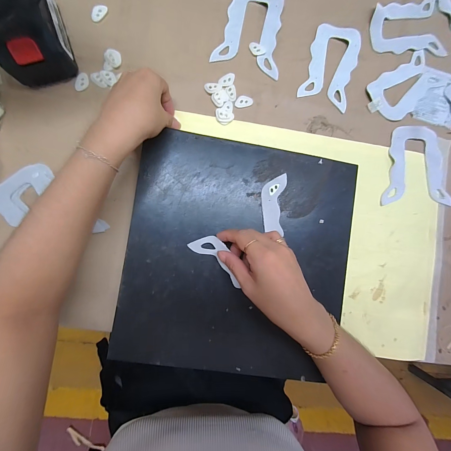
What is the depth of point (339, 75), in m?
0.35
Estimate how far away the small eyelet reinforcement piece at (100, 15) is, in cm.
33.3
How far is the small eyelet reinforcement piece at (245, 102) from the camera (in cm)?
34.6
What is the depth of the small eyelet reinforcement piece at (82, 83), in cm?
33.0
